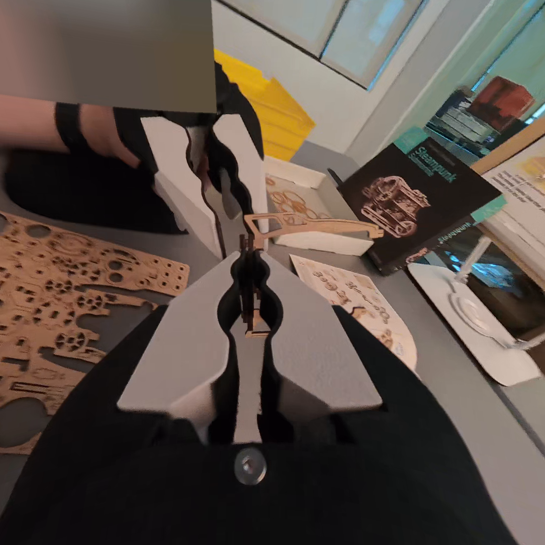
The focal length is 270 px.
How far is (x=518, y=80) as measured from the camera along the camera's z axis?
11.953 feet

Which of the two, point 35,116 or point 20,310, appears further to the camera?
point 35,116

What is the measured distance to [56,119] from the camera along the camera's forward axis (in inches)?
9.33

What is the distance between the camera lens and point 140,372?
0.069 m

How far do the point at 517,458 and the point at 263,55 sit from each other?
3.059 metres

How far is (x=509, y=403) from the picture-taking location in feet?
1.260

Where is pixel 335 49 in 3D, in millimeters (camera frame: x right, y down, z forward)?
(588, -2148, 2707)

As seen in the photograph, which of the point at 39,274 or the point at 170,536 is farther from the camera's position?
the point at 39,274

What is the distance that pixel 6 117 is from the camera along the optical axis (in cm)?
22.9

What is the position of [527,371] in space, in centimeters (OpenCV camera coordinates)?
(39.7, 15.6, 45.7)

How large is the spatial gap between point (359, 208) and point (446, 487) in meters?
0.467

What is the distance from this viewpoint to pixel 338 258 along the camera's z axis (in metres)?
0.426

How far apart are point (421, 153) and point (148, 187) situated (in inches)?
16.06

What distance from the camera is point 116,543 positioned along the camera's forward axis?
0.130 feet

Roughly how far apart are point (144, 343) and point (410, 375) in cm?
7.4

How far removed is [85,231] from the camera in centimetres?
24.1

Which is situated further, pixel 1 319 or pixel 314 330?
pixel 1 319

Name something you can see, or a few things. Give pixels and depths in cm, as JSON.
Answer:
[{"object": "white tray", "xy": [316, 246], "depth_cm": 39.9}, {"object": "table", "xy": [431, 398], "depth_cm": 6.8}, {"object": "dark kit box", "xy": [414, 196], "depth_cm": 42.9}]
